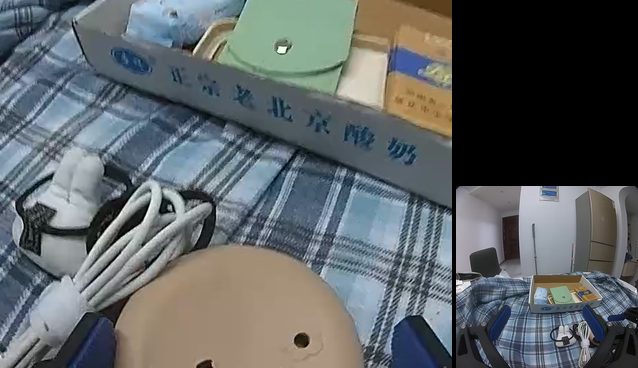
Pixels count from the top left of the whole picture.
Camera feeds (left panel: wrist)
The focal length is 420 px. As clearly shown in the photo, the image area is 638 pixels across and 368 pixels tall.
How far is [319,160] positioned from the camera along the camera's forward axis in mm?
191

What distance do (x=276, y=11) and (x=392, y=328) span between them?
0.191 m

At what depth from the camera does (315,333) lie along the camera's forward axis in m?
0.122

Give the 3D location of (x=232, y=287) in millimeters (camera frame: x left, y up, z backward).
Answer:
(-2, -33, -131)

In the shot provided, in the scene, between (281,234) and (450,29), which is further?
(450,29)

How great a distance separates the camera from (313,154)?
0.193m

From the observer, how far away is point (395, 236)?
6.30 inches

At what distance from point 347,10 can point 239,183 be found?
0.439 ft

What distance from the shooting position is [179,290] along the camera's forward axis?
12.9cm

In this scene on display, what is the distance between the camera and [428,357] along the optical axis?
0.280 ft

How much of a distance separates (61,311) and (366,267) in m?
0.112

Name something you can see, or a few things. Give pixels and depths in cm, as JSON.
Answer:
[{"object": "round tan soft disc", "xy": [238, 365], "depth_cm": 11.7}, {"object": "white cardboard box", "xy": [293, 107], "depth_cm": 17.4}]

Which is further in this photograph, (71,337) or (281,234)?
(281,234)

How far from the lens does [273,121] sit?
190 millimetres

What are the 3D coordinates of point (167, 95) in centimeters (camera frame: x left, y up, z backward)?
(3.2, 4.8, -22.7)

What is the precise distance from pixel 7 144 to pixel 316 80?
0.184m

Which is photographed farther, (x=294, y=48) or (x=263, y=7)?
(x=263, y=7)

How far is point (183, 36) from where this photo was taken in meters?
0.240
